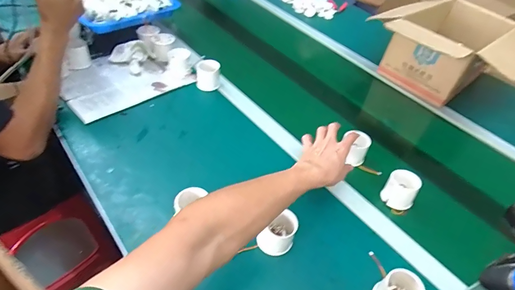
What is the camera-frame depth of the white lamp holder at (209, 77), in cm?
76.6
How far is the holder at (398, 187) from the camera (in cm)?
60.7
